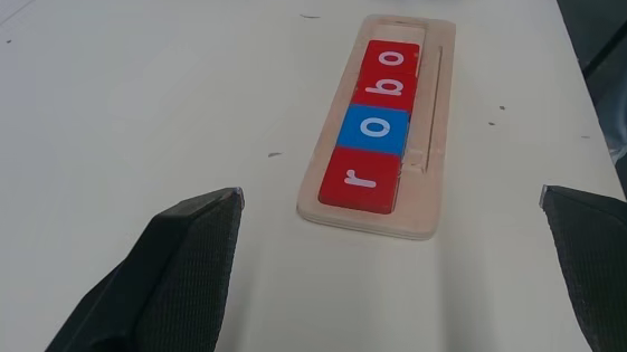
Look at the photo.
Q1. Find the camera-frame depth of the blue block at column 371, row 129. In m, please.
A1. It's 0.194 meters away.

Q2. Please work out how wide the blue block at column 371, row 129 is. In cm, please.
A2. Somewhere near 2.8 centimeters.

